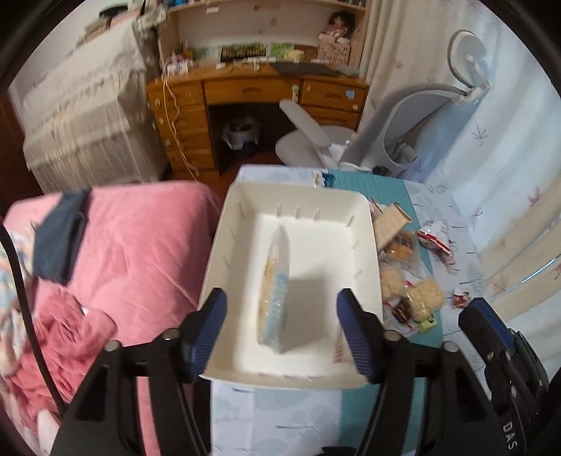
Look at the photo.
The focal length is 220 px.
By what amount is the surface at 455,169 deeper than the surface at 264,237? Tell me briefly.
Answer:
By about 0.063m.
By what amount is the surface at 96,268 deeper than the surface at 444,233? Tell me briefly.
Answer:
By about 0.129m.
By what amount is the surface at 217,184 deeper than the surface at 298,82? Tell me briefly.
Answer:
By about 0.534m.
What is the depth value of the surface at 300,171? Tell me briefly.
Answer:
Estimated at 0.517m.
